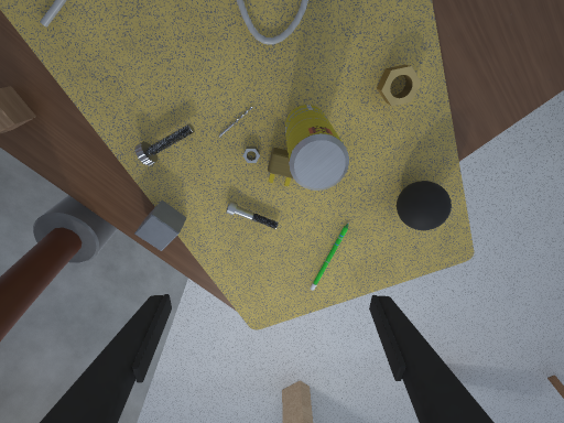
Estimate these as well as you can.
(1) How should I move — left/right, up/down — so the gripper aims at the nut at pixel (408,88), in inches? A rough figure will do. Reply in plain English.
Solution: It needs 6 in to the right and 2 in up.
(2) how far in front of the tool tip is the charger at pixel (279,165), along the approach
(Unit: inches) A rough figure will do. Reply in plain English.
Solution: The charger at pixel (279,165) is 10 in ahead.
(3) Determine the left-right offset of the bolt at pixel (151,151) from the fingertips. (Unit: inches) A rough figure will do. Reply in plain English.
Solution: Close to 6 in to the left.
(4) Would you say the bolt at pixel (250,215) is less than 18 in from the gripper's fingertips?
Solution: Yep.
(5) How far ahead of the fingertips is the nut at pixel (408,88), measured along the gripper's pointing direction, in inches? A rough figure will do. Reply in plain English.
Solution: 11 in forward.
